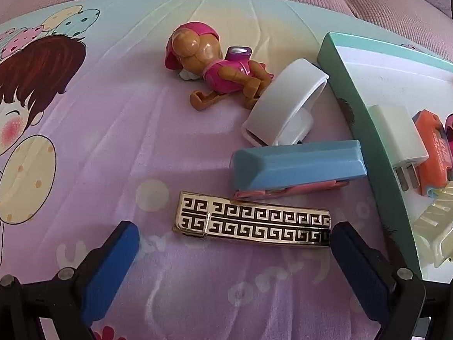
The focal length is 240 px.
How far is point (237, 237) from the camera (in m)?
0.108
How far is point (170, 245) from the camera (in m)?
0.112
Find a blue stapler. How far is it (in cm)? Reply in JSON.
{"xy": [298, 166], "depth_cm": 9.9}
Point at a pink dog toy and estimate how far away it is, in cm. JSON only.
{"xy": [213, 65], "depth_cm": 14.1}
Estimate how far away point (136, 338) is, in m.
0.085
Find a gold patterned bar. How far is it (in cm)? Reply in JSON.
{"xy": [252, 223], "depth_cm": 11.1}
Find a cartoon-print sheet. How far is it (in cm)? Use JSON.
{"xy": [80, 107], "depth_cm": 14.0}
